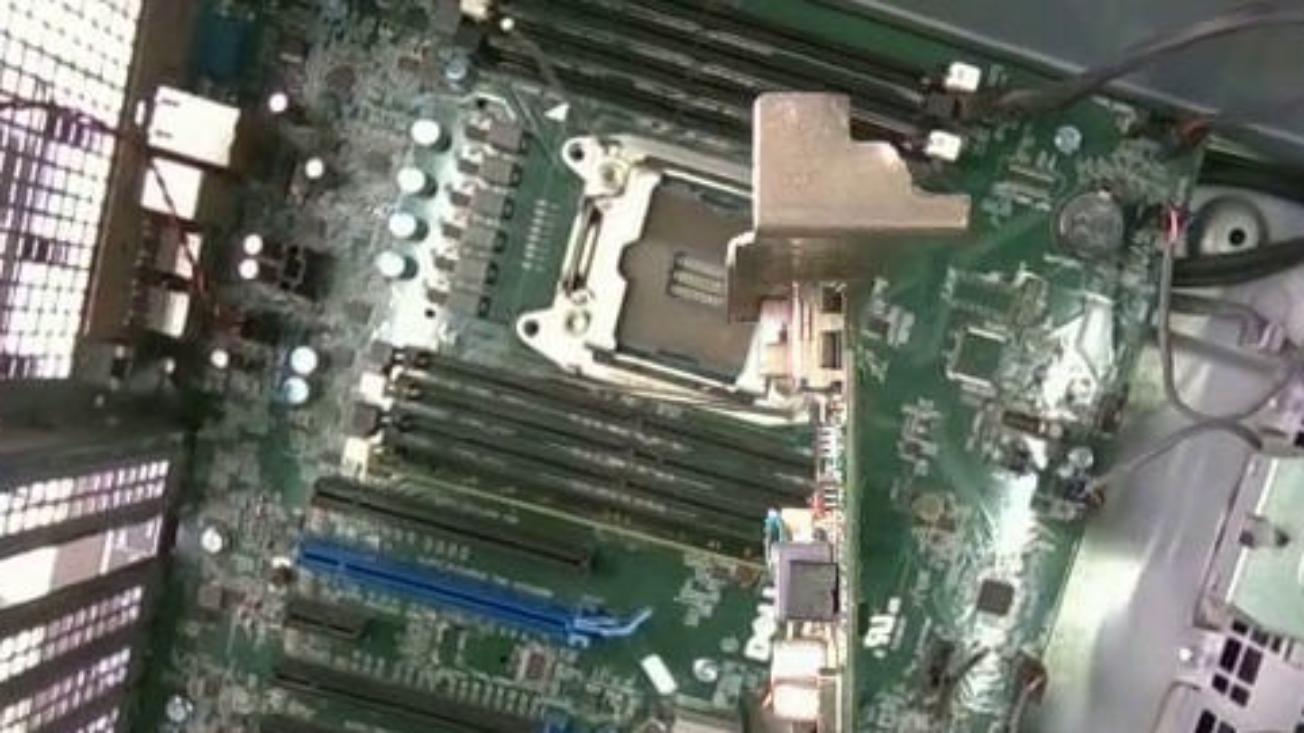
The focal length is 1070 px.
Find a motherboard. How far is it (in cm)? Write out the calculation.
Pixel: (501, 471)
Opposite edges: (182, 341), (1066, 573)
Span in the image = √((1066 - 182)² + (573 - 341)²) = 914 px
Actual span ≈ 29.0 cm
Depth = focal length × actual span / span in the image = 1070 × 29.0 / 914 = 33.9 cm
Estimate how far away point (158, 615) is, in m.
0.345
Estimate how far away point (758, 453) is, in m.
0.340
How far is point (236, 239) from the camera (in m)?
0.325
